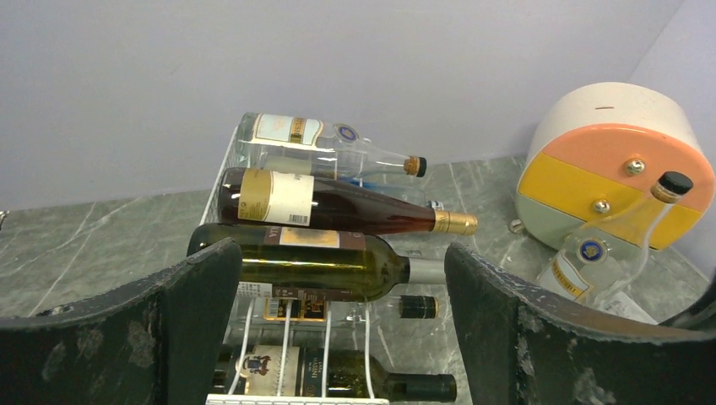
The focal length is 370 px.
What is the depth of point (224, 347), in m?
0.39
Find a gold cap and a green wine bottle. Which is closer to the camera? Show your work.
Gold cap: pixel (453, 223), depth ≈ 47.1 cm
Green wine bottle: pixel (309, 265), depth ≈ 35.9 cm
Compare the depths: 35.9 < 47.1
Closer to the camera: green wine bottle
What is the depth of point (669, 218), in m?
0.50
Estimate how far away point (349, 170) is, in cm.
49.3
